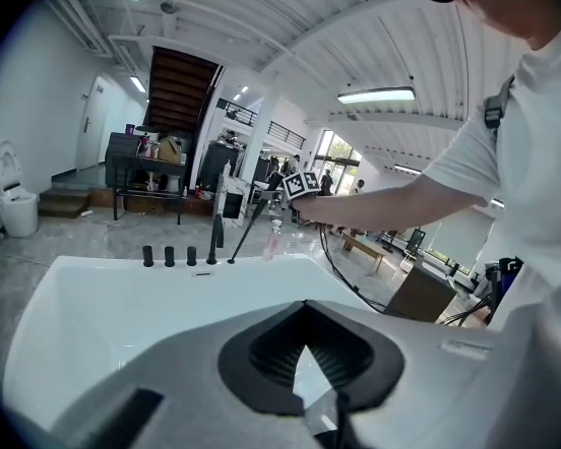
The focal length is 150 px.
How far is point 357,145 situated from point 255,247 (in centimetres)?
426.3

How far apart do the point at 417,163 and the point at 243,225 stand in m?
4.900

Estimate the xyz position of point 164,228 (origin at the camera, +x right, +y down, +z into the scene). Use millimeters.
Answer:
(-1629, 43, 1918)

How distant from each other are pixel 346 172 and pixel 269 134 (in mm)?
3635

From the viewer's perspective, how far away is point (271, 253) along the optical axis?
917 millimetres

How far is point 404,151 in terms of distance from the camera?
10.356 feet

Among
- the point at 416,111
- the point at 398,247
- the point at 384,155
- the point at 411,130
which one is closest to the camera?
the point at 416,111

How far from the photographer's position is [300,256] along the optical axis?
1.106m

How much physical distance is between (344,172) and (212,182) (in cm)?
431.9

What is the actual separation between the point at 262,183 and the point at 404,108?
3010 millimetres

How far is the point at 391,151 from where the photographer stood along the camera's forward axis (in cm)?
354.7

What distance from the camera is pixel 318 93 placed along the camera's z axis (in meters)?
2.473

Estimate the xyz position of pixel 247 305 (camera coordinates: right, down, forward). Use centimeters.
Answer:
(-16.2, 38.0, 67.5)

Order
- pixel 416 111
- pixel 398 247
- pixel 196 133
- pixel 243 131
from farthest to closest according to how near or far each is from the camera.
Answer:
pixel 243 131 > pixel 398 247 > pixel 196 133 > pixel 416 111

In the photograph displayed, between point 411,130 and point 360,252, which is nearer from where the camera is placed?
point 411,130

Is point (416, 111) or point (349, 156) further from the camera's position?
point (349, 156)

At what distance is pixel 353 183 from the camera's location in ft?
15.745

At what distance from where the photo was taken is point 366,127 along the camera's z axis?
2.934 meters

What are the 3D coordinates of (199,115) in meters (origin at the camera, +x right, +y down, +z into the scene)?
(-2.018, -2.633, 3.122)

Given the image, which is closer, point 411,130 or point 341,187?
point 411,130

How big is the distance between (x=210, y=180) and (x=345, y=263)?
9.670 feet

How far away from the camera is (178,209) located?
2.081 m

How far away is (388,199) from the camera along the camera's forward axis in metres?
0.305
